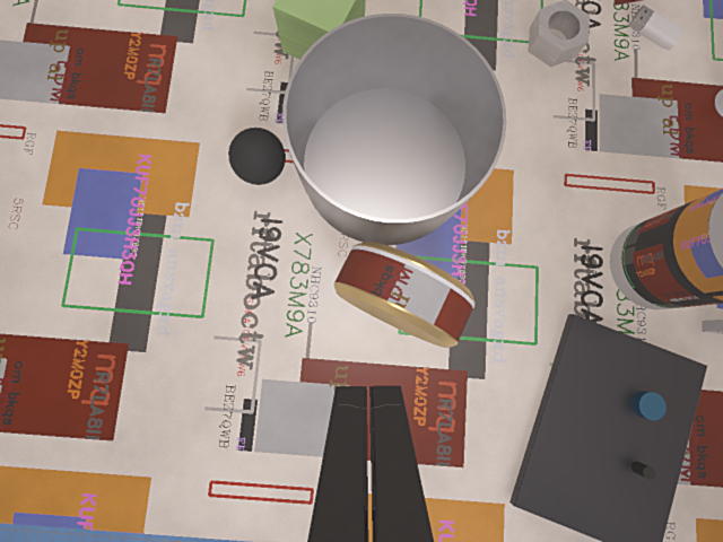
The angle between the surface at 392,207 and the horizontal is 0 degrees.
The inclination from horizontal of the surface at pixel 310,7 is 0 degrees.
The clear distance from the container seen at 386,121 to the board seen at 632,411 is 11 cm.
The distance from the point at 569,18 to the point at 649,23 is 7 cm.
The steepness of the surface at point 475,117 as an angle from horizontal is 87 degrees.
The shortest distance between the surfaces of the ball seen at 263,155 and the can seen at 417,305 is 8 cm.
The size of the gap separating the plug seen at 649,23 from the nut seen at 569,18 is 4 cm.
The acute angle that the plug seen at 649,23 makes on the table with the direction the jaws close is 36 degrees.
